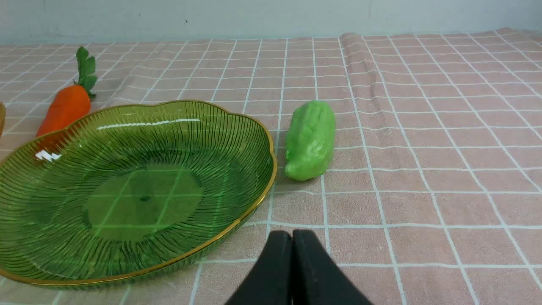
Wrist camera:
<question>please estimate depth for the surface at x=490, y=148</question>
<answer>roughly 39 centimeters</answer>
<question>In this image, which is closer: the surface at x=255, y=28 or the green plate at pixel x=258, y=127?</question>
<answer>the green plate at pixel x=258, y=127</answer>
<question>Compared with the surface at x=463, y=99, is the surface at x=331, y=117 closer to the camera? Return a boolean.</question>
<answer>true</answer>
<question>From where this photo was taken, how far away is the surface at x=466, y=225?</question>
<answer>roughly 30 centimeters</answer>
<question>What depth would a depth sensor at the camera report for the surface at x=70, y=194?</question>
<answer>roughly 35 centimeters</answer>
